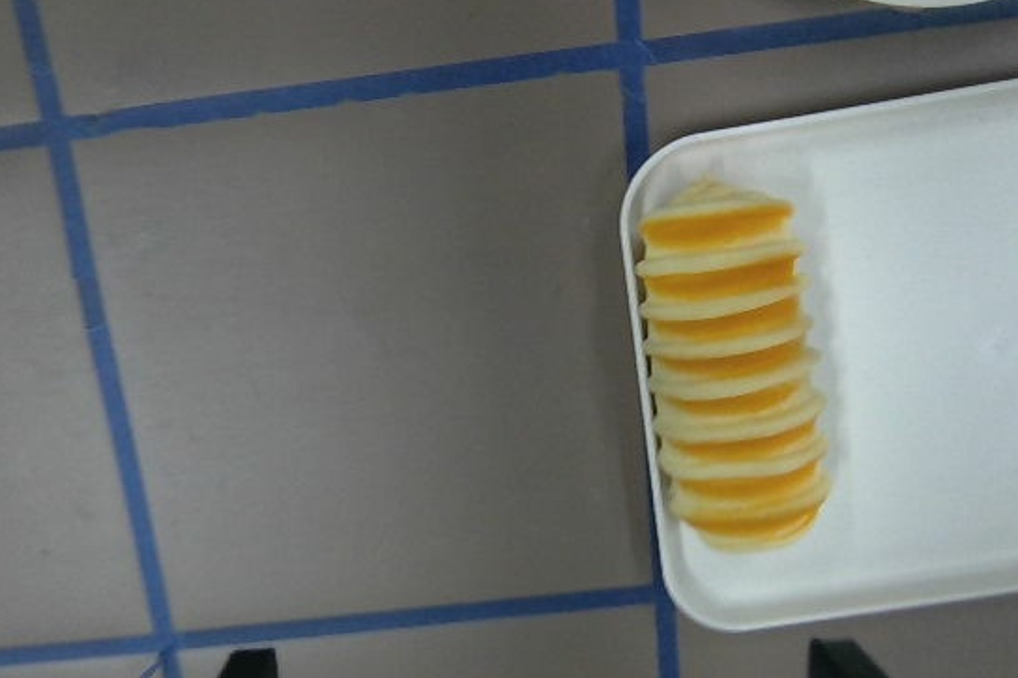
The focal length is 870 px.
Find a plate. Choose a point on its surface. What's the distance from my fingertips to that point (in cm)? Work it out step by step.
Where the fingertips would meet: pixel (537, 663), depth ~ 16.0 cm
Plate: pixel (929, 199), depth ~ 35.8 cm
Forward = object depth - fingertip depth = 35.8 - 16.0 = 19.8 cm
Right of the fingertips ~ 17.6 cm
Down from the fingertips ~ -12.0 cm
Straight-line distance = sqrt(forward**2 + right**2 + down**2) = sqrt(19.8**2 + 17.6**2 + (-12.0)**2) = 29.1 cm
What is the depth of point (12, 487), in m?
0.401
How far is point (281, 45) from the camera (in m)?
0.350
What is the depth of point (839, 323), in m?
0.371
